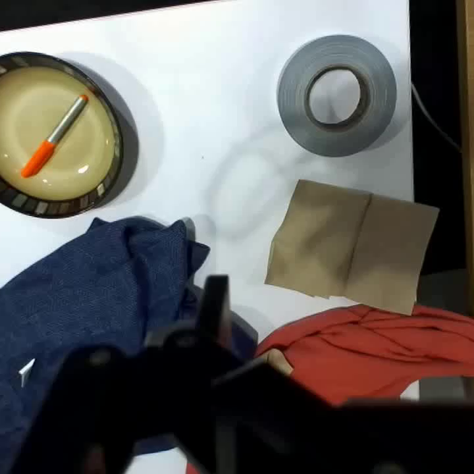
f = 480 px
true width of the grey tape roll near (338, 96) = 0.159 meters
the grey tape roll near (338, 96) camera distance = 0.648 meters
